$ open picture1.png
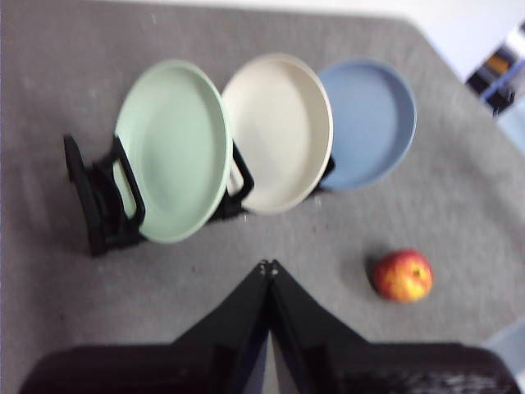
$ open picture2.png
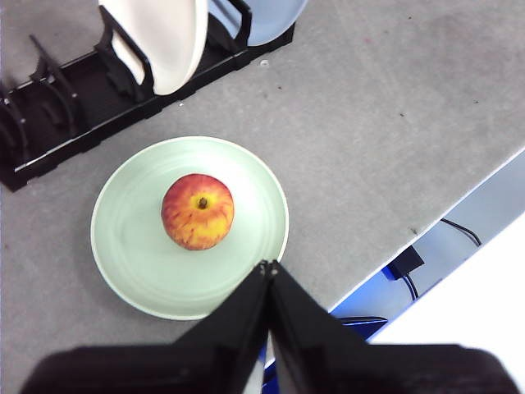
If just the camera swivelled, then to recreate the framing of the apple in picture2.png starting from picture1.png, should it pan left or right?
right
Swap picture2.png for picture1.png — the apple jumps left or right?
right
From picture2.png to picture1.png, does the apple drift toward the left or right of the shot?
right
